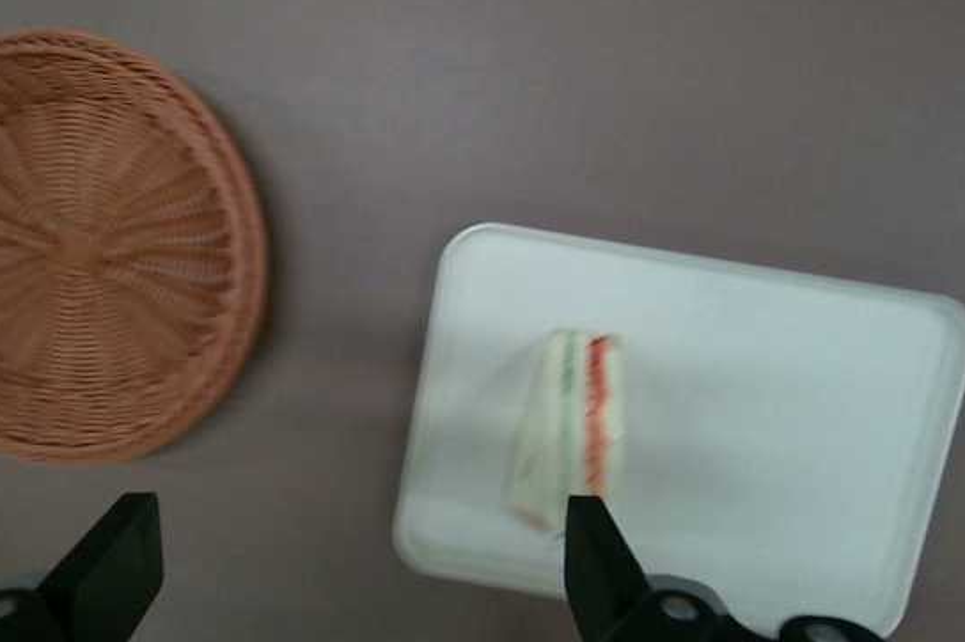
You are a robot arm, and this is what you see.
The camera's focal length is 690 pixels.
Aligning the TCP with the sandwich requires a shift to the right.
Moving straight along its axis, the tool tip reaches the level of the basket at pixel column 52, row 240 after 348 mm.
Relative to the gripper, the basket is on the left.
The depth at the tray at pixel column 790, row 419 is 497 mm.
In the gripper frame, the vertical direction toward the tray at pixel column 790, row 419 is down.
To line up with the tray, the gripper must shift right.
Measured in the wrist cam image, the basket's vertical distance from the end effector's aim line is 27 mm up.
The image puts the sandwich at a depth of 468 mm.
